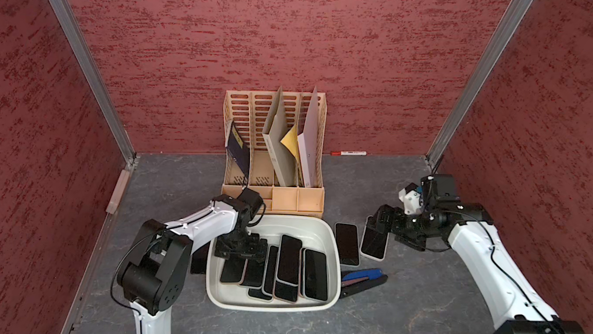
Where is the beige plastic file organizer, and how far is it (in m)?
(276, 197), 1.043 m
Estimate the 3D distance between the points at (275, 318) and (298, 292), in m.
0.09
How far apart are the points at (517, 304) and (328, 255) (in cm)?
53.8
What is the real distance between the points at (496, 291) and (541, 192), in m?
0.49
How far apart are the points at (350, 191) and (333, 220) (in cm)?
14.3
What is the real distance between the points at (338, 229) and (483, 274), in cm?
53.4
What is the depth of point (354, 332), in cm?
83.2
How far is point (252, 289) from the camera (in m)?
0.89
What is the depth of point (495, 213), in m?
0.94
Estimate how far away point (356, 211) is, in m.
1.07
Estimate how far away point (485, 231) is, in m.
0.54
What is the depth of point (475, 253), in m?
0.51
